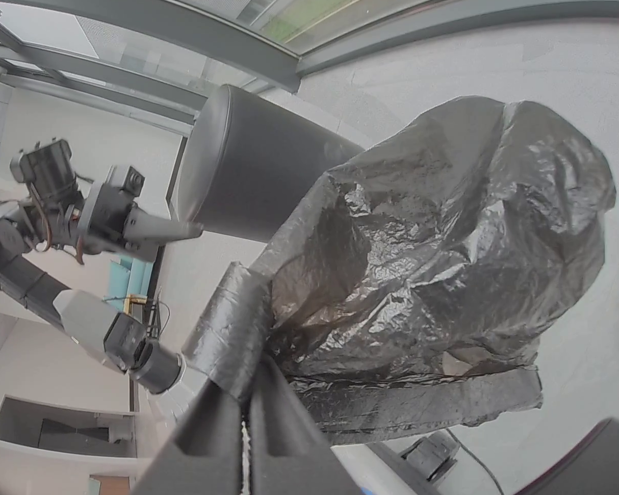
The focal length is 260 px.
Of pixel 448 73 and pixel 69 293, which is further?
pixel 448 73

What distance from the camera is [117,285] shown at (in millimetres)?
3468

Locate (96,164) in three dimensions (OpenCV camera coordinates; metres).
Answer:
(-2.801, -1.070, 2.644)

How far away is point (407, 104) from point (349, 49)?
1.084 ft

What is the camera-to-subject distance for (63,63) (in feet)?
4.25

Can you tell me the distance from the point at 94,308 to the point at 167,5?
1.08 meters

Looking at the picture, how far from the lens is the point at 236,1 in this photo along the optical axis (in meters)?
0.66

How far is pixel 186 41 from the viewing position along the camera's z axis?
74.8 centimetres

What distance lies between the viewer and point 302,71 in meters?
1.00

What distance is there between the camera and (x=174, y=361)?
41.7 cm

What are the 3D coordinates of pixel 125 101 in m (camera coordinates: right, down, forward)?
(-2.244, -1.834, 2.452)

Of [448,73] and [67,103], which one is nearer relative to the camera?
[448,73]

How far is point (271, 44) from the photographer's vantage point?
917 mm

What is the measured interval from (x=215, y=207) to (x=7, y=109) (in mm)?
4374

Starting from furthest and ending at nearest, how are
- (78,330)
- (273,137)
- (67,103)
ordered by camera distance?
1. (67,103)
2. (273,137)
3. (78,330)

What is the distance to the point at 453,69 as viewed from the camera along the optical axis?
0.53m

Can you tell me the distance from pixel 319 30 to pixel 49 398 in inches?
236.95

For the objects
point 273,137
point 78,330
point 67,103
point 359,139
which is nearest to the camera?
point 78,330

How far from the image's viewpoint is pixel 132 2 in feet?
1.86

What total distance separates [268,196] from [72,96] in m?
3.86

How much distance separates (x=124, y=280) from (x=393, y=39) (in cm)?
441.0

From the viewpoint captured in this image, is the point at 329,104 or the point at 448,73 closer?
the point at 448,73

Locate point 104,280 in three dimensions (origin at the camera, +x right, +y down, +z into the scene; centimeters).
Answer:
(-335.6, 64.8, 353.6)
